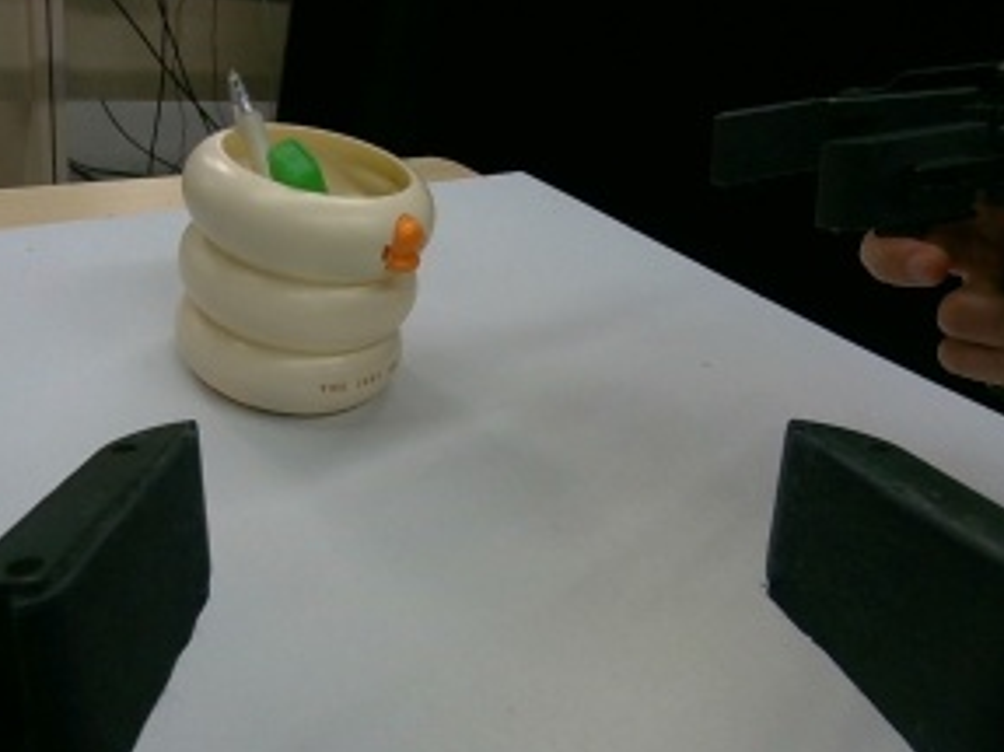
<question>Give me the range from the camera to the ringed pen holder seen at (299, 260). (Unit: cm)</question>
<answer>28.0</answer>
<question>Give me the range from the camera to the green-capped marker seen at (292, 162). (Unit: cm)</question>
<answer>28.3</answer>
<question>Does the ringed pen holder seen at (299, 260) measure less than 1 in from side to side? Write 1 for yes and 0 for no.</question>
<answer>0</answer>
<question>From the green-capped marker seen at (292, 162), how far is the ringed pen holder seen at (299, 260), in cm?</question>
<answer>3.8</answer>
